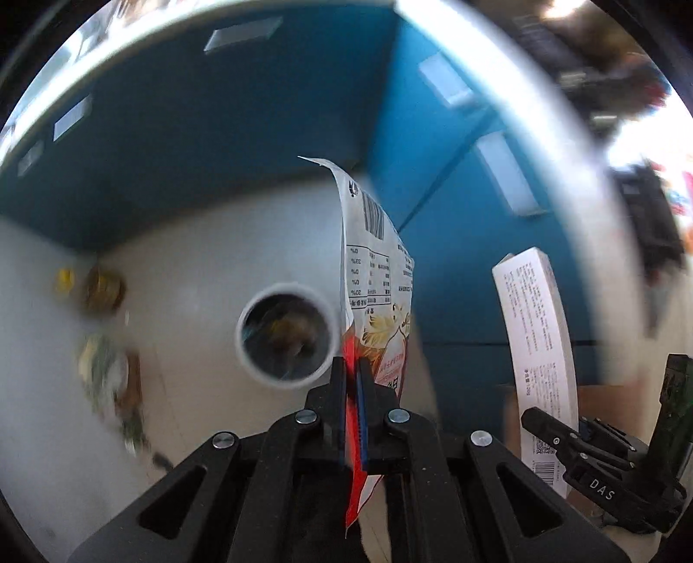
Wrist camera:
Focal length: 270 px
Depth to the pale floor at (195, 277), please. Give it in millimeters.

859 millimeters.

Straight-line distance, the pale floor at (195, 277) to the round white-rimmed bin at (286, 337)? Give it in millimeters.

428 millimeters.

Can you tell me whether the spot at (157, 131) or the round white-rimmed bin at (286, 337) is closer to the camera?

The spot at (157, 131).

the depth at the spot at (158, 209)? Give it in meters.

0.737 meters.

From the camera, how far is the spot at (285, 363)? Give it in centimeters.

72.2 centimeters.

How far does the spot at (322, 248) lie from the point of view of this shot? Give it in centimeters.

92.3 centimeters.

